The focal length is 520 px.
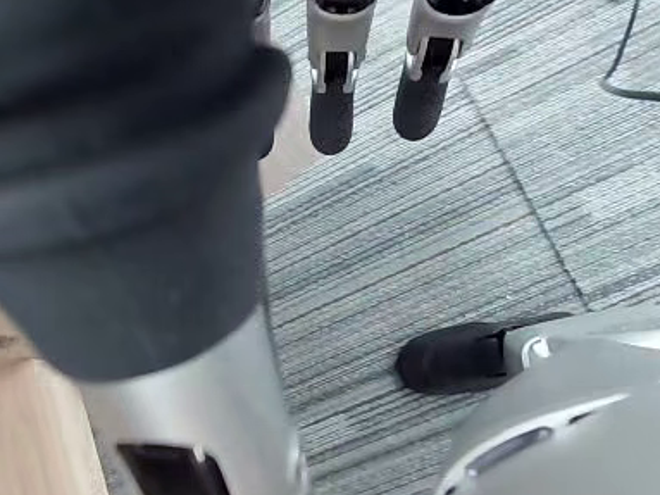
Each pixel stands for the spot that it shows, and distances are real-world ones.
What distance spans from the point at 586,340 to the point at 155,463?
25.6 centimetres

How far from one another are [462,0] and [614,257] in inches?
19.86

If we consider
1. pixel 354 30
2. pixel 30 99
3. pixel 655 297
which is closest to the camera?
pixel 30 99

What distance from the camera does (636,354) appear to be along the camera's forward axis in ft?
0.69

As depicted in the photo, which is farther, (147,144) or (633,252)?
(633,252)

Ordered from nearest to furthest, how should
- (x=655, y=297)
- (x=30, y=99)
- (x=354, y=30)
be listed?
(x=30, y=99), (x=354, y=30), (x=655, y=297)

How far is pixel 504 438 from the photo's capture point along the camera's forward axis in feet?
0.51

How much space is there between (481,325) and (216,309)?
0.52 metres

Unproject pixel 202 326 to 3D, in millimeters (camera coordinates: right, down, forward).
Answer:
(-16, 10, 62)

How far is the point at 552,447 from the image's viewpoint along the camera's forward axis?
14.1cm

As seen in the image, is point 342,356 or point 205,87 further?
point 342,356

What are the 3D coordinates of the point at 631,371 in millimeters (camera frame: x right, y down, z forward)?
(93, 39, 176)

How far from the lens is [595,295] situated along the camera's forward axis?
566mm

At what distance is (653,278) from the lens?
561mm

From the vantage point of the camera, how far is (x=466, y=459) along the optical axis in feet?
0.54

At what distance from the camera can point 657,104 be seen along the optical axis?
59.2cm

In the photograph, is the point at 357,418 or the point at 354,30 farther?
the point at 357,418

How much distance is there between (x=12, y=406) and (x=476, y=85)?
25.84 inches

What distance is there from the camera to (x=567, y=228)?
1.910 feet

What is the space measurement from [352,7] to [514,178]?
496 millimetres

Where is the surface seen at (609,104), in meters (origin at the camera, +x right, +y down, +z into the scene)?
(0.290, -0.150, 0.601)

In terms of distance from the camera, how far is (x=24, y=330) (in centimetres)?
5.9

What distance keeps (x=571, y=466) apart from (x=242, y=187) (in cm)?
11.4
